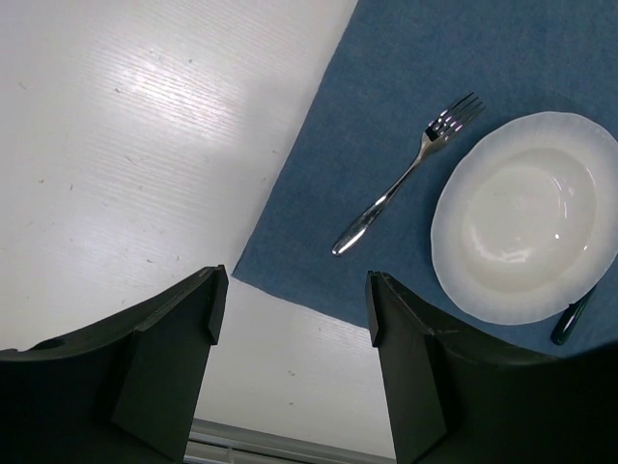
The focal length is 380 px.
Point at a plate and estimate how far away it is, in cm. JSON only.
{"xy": [524, 226], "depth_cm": 38.8}
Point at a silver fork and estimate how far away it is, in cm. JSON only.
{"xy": [442, 130], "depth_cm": 35.0}
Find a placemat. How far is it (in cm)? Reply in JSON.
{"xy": [533, 57], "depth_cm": 34.2}
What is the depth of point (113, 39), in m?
0.30
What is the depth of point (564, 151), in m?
0.35
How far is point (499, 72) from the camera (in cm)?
34.2
